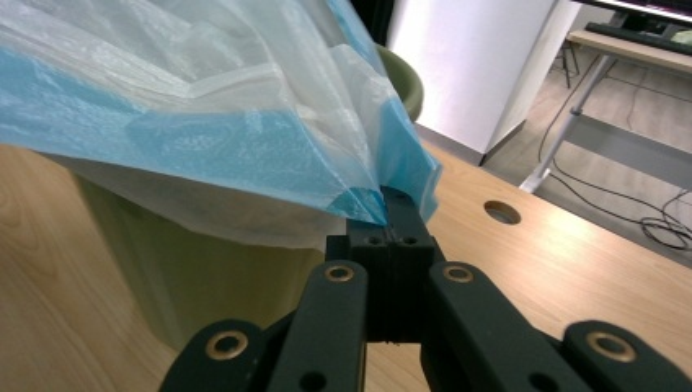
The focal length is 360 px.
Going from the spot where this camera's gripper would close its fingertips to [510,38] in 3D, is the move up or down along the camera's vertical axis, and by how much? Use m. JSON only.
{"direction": "up", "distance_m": 0.694}

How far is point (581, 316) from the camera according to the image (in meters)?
0.35

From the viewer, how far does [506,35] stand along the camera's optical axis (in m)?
1.55

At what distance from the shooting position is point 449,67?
1.73 m

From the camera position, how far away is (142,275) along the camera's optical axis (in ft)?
0.62

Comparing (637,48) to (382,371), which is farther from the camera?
(637,48)

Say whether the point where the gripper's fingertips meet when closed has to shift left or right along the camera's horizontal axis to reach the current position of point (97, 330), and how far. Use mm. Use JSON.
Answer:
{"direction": "left", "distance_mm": 191}

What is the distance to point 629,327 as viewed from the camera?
0.34 metres

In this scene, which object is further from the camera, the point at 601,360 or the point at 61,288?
the point at 61,288

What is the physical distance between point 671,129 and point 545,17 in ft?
7.17

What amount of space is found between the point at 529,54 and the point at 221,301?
5.706ft

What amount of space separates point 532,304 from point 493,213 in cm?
14.5

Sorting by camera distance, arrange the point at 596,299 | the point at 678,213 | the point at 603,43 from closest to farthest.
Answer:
the point at 596,299
the point at 603,43
the point at 678,213

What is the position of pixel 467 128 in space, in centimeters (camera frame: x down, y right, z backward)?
(-34.5, 62.7, -181.6)

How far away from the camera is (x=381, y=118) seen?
12.0 cm

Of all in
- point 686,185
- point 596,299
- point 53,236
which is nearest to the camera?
point 53,236

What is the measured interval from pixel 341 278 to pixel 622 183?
246.1 centimetres

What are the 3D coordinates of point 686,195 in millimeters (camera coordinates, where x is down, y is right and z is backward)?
(-2, 1873, -1938)

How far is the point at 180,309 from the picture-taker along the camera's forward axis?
0.663 ft

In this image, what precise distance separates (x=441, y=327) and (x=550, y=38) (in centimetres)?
203.7

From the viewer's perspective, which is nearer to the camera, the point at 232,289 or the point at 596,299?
the point at 232,289

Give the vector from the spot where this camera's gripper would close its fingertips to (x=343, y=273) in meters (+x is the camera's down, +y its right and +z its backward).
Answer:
(0.009, -0.009, 0.040)

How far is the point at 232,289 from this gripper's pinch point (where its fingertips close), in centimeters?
10.6

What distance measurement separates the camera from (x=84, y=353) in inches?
9.63

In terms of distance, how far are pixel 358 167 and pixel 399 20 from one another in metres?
1.88

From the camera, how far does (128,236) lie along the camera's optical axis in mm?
167

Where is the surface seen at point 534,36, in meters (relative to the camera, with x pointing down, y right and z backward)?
(-0.674, 0.804, -1.496)
